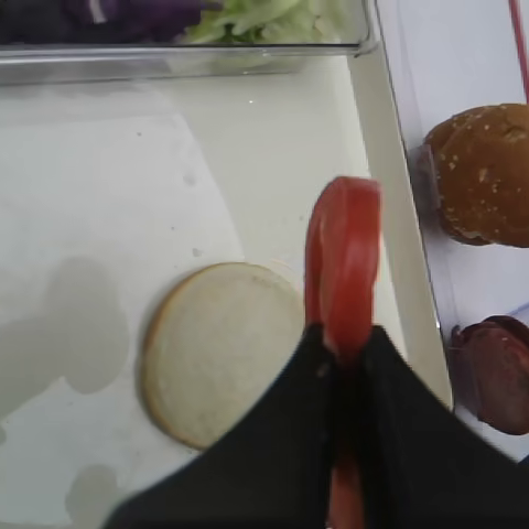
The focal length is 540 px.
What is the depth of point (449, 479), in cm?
6.1
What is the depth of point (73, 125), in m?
0.24
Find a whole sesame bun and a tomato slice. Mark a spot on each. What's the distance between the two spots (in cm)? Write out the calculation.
Whole sesame bun: at (514, 164), depth ≈ 29.9 cm
Tomato slice: at (345, 223), depth ≈ 10.7 cm
Gap in the image plane ≈ 10.1 cm
Depth gap = 29.9 - 10.7 = 19.2 cm
Total distance = sqrt(gap in the image plane^2 + depth gap^2) = sqrt(10.1^2 + 19.2^2) = 21.7 cm
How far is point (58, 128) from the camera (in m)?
0.23
